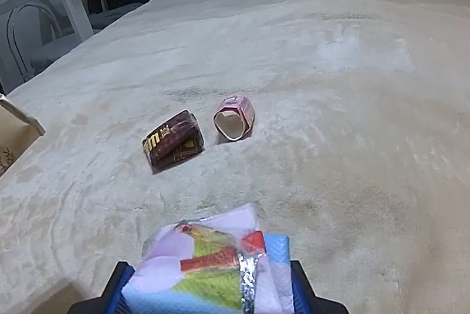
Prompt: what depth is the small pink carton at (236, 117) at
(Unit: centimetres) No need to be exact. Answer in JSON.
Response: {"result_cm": 32}

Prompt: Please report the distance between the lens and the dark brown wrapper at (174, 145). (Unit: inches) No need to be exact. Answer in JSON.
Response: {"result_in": 13}

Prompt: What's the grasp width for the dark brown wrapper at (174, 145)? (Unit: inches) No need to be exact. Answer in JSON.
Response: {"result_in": 2}

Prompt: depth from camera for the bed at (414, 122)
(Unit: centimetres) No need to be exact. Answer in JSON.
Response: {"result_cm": 31}

